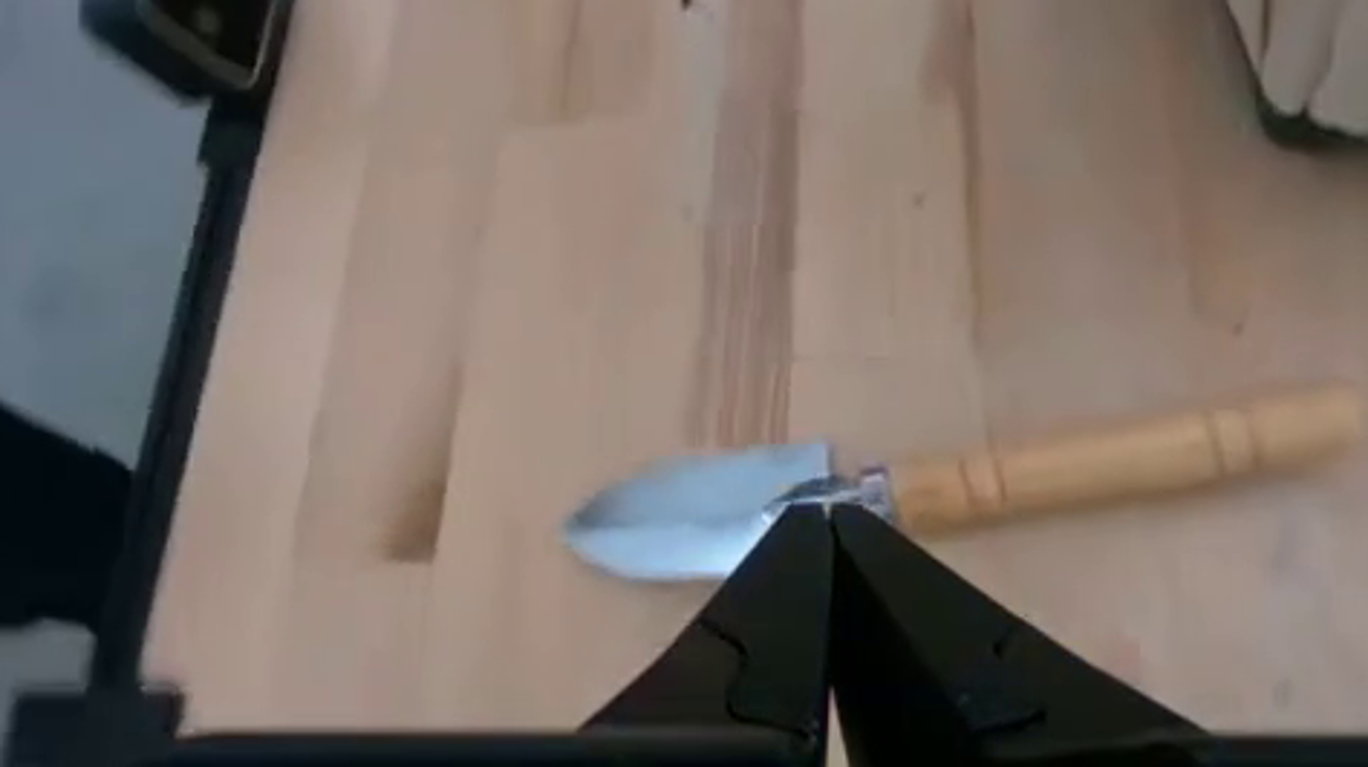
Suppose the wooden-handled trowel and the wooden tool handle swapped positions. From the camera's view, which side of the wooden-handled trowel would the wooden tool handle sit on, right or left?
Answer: left
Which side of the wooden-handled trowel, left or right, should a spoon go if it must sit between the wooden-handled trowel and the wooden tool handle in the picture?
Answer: right
